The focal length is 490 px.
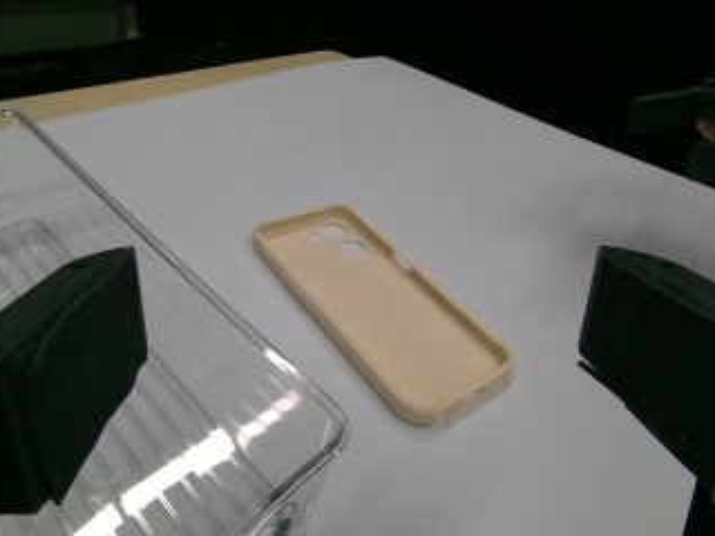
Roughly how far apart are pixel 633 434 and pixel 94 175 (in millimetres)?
379

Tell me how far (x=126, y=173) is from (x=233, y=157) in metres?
0.086

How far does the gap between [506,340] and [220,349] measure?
0.167 metres

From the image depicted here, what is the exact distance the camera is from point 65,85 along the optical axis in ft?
5.924

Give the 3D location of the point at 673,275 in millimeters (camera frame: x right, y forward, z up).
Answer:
(52, 82, -1)

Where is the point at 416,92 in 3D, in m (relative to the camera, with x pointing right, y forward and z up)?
(0.073, 0.612, 0.220)

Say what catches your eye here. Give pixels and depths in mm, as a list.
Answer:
- case [378, 309]: 294 mm

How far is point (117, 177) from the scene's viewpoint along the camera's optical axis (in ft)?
1.132

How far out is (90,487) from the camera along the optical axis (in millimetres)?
181

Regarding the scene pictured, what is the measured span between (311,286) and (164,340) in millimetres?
92

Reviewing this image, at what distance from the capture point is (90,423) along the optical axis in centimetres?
7.2

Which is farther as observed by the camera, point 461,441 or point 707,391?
point 461,441

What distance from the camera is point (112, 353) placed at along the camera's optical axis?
3.10 inches

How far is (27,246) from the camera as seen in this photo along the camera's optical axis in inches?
10.72

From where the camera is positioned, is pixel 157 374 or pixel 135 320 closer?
pixel 135 320

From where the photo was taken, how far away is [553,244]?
393 millimetres

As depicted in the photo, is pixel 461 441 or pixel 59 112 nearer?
pixel 461 441

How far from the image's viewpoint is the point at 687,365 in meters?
0.074
